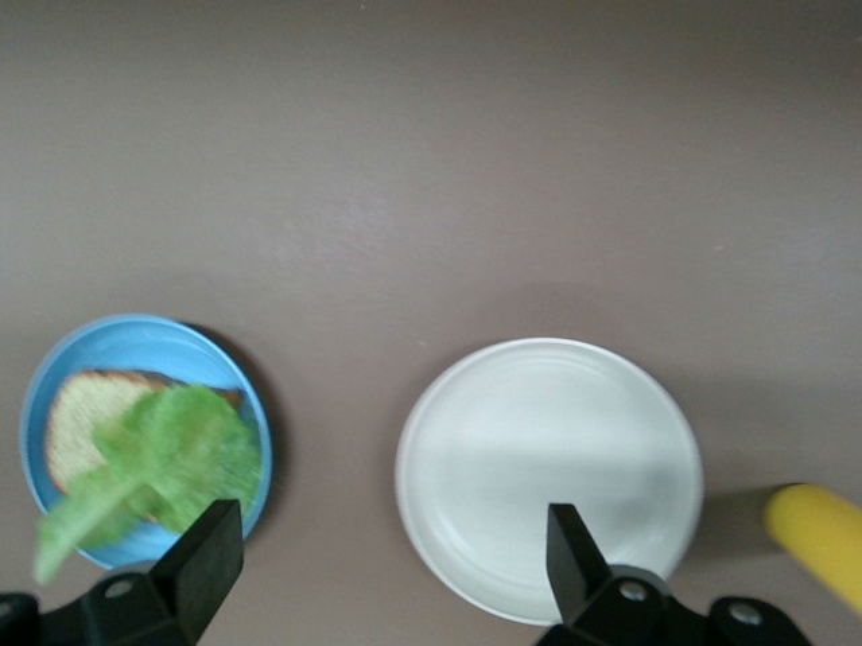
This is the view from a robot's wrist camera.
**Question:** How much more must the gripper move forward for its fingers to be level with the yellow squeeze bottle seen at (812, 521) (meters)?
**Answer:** For the fingertips to be even with the yellow squeeze bottle seen at (812, 521), the arm must advance 0.143 m.

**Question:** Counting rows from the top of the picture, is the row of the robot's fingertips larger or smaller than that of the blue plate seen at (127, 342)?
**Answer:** The row number is larger for the robot's fingertips.

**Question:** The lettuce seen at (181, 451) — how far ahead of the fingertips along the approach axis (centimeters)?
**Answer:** The along-axis distance from the fingertips to the lettuce seen at (181, 451) works out to 19.3 cm.

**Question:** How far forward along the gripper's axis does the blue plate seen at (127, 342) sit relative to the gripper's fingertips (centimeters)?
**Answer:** Looking down the gripper's axis, the fingertips are behind the blue plate seen at (127, 342) by 23.0 cm.

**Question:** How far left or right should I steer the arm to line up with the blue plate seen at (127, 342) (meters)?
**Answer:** The TCP must translate sideways to align with the blue plate seen at (127, 342), by 0.218 m left.

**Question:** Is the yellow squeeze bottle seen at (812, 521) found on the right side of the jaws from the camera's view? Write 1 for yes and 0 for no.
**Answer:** 1

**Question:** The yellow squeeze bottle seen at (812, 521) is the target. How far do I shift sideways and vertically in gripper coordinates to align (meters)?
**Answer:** To line the gripper up with the yellow squeeze bottle seen at (812, 521) in its own frame, it should move 0.244 m right and 0.078 m down.

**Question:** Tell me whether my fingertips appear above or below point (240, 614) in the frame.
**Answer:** The fingertips appear above point (240, 614) in the frame.

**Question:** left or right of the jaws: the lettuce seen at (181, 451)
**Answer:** For alignment with the lettuce seen at (181, 451), the direction of travel is left.

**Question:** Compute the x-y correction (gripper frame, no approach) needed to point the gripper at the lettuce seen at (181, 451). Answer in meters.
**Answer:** In the gripper's own frame, pointing the fingers straight at the lettuce seen at (181, 451) calls for a shift of 0.163 m left and 0.050 m down.

